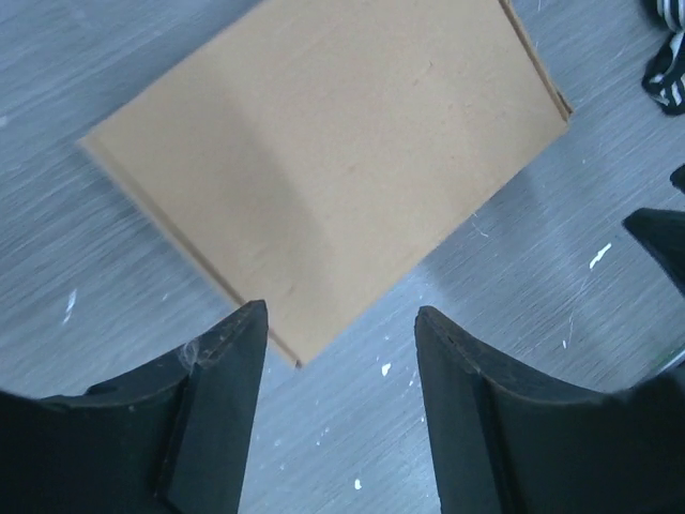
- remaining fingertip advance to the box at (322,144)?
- Around 12.9 centimetres
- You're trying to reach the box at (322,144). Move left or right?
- Left
